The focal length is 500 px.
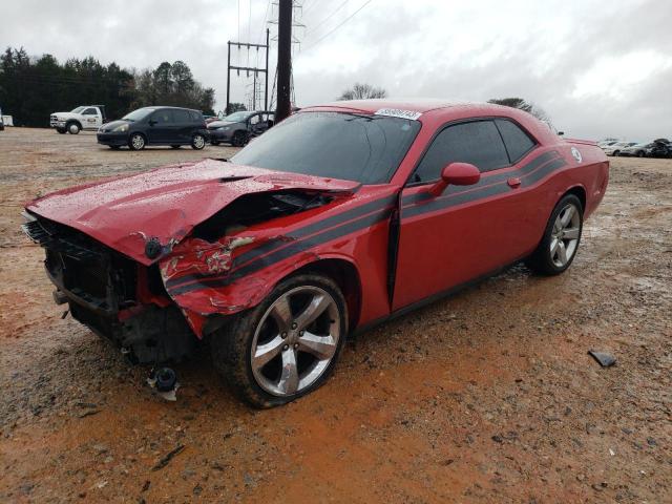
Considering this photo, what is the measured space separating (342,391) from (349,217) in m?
0.97

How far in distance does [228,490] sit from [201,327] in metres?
0.69

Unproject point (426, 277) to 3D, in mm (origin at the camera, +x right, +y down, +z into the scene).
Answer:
(574, 163, 3180)

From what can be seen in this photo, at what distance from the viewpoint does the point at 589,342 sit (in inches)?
135

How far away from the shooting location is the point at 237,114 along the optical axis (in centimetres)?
2122

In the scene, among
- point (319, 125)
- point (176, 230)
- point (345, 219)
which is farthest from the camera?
point (319, 125)

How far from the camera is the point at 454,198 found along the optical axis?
10.6ft

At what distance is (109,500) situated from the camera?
6.66 ft

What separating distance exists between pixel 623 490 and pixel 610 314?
6.71 feet

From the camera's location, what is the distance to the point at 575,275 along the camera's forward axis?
4.77 meters

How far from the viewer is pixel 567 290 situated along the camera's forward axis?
4375mm

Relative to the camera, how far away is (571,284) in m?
4.53

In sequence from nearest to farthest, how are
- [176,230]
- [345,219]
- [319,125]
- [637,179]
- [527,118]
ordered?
[176,230]
[345,219]
[319,125]
[527,118]
[637,179]

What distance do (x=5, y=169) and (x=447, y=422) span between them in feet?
39.3

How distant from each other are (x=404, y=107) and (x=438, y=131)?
0.38 meters

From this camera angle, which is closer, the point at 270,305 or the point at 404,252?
the point at 270,305

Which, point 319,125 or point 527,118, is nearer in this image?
point 319,125

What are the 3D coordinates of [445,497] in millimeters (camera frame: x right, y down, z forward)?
(456, 1018, 2090)

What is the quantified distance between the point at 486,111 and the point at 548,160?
76 cm

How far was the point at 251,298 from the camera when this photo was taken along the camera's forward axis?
2234 mm

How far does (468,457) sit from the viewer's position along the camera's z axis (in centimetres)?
232

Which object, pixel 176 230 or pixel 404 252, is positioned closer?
pixel 176 230

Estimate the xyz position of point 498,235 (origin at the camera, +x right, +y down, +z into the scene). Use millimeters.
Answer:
(1187, -119, 3682)
